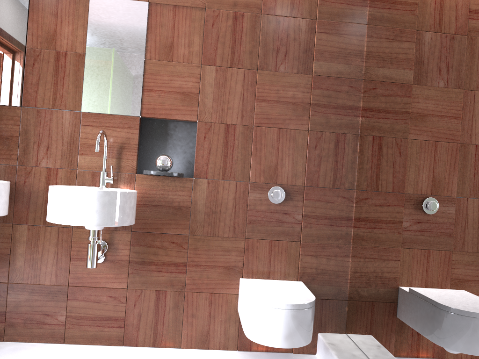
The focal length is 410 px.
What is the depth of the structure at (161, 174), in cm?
230.4
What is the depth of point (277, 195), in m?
2.315
